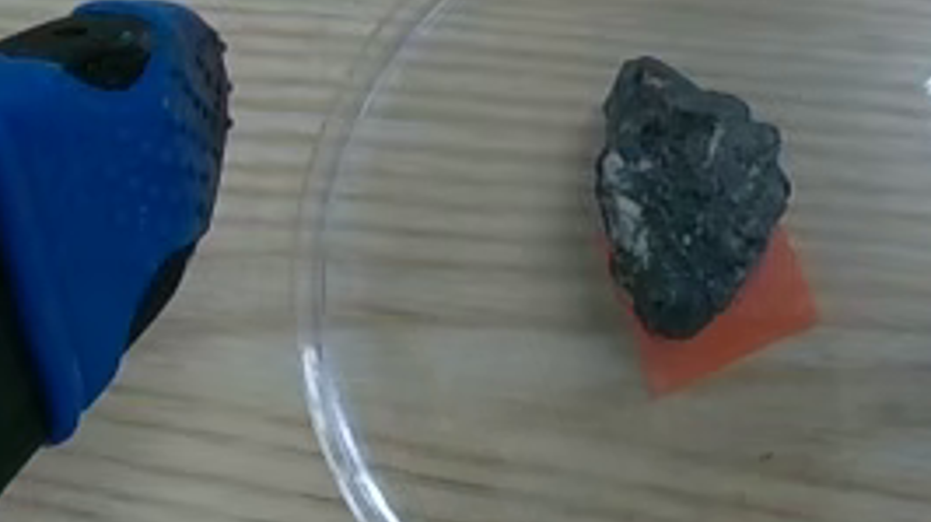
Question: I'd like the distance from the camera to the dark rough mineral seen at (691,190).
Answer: 15.1 centimetres

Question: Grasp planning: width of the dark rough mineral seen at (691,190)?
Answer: 2.1 centimetres

